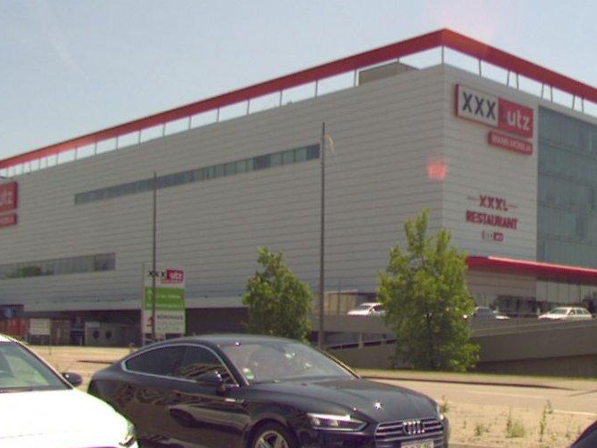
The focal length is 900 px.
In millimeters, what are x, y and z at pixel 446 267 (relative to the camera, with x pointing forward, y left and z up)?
(42199, -7114, -1993)

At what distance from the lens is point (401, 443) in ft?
24.3

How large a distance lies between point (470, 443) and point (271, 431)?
299cm

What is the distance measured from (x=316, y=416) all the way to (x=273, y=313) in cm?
4418

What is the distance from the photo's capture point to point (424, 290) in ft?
136

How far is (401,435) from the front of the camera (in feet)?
24.7

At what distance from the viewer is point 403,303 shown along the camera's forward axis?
42.6 metres

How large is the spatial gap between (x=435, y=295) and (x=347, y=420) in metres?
35.3

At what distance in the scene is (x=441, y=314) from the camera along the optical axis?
41534mm

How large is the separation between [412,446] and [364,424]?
477 millimetres

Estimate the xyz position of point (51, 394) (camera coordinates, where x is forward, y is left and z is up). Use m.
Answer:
(7.26, 1.94, -1.32)

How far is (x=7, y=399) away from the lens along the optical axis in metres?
6.90

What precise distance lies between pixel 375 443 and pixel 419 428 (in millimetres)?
439

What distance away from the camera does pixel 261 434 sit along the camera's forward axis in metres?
7.80

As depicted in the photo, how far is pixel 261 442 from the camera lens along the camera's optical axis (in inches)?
308

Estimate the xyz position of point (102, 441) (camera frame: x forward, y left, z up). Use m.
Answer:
(6.65, 1.42, -1.55)

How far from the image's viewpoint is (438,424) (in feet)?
25.6
